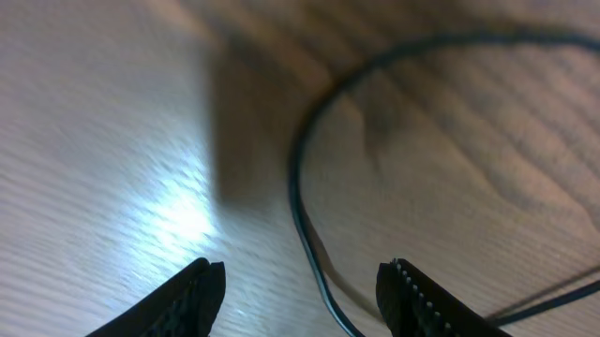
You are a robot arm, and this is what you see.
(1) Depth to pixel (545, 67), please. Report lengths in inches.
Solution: 5.0 inches, roughly.
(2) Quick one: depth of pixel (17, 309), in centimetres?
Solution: 12.8 centimetres or so.
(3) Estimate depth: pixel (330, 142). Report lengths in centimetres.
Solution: 12.4 centimetres.
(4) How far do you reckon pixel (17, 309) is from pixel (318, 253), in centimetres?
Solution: That's roughly 13.0 centimetres.
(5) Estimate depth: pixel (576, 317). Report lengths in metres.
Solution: I'd say 0.175 metres.
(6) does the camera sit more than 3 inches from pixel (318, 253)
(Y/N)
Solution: Y
